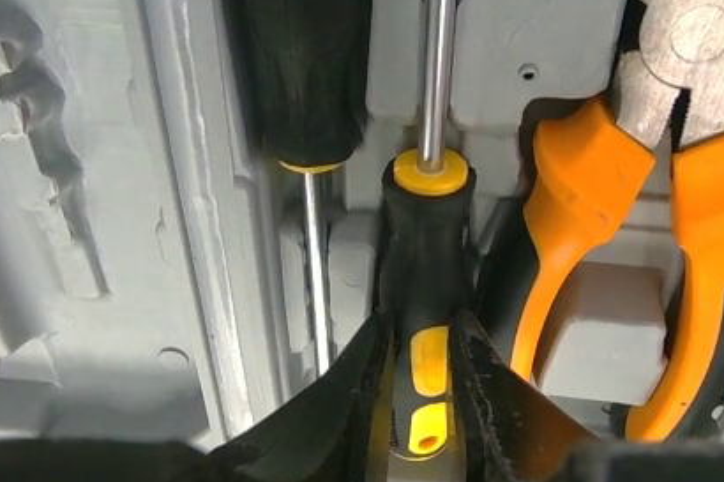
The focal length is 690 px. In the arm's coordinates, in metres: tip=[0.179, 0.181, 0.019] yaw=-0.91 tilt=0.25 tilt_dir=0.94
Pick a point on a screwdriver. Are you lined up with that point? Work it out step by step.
Screwdriver: pixel (419, 249)
Spot straight below the gripper: (419, 325)
Gap right in the picture ≈ 0.001 m
Gap up in the picture ≈ 0.022 m
Picture right, in the arm's axes = (cos(yaw), sin(yaw)) = (cos(-0.91), sin(-0.91)) = (0.614, -0.790)
Picture up, in the arm's axes = (-sin(yaw), cos(yaw)) = (0.790, 0.614)
Move = gap right · picture right + gap up · picture up = 0.001 · (0.614, -0.790) + 0.022 · (0.790, 0.614) = (0.018, 0.013) m
Goal = tip + move = (0.179, 0.181) + (0.018, 0.013) = (0.197, 0.194) m
Distance to move = √(0.018² + 0.013²) = 0.022 m
Lined up (within 0.02 m)? 0.022 ≥ 0.02, so no
